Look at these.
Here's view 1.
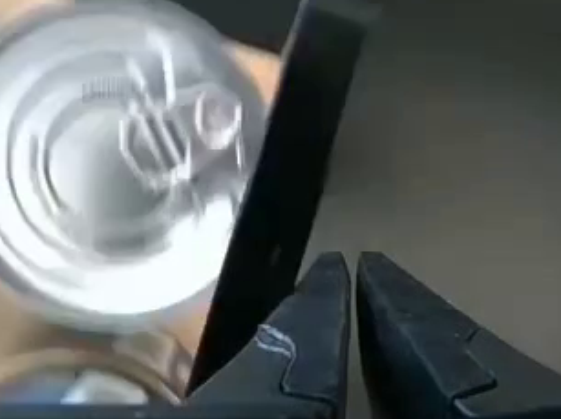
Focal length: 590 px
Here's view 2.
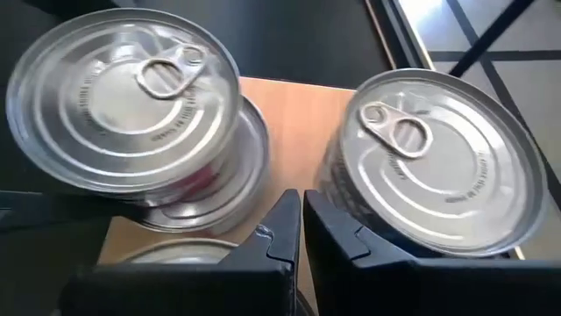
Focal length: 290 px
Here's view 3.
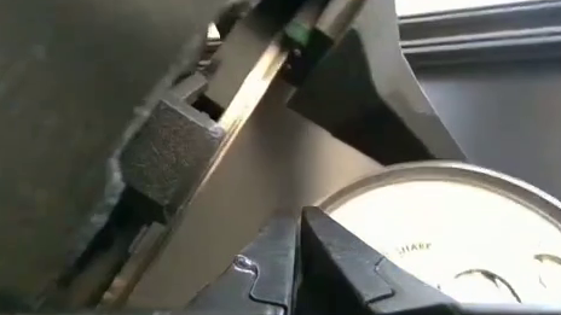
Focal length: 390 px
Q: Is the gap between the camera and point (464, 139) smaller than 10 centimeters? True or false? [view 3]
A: False.
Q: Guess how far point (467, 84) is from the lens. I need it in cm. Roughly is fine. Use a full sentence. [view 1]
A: The camera sees point (467, 84) at a depth of 26 centimeters.
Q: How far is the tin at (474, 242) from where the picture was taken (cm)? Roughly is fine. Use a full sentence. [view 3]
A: The tin at (474, 242) has a depth from the camera of 10 centimeters.
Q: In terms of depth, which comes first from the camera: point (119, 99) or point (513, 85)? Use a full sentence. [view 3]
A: Of point (119, 99) and point (513, 85), the lower depth value goes to point (119, 99).
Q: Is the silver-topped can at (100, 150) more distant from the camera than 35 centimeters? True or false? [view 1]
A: False.
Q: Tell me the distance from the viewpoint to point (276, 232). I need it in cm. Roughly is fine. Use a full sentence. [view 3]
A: Point (276, 232) lies at roughly 9 centimeters from the camera.
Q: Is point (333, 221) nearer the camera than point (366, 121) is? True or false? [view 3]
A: True.
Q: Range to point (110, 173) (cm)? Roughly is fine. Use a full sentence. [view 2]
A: The picture puts point (110, 173) at a depth of 11 centimeters.
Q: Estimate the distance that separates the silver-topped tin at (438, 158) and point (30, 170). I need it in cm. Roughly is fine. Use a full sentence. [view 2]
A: The 3D distance between the silver-topped tin at (438, 158) and point (30, 170) comes to 26 centimeters.
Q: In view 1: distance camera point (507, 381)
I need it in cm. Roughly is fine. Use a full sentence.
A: Seen from the camera, point (507, 381) lies at a depth of 6 centimeters.
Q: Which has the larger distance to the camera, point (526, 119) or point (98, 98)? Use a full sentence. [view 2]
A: When point (526, 119) and point (98, 98) are compared by camera distance, the farther is point (526, 119).
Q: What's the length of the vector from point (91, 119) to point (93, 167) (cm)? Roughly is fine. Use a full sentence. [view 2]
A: Measured in 3D, the distance from point (91, 119) to point (93, 167) is 2 centimeters.
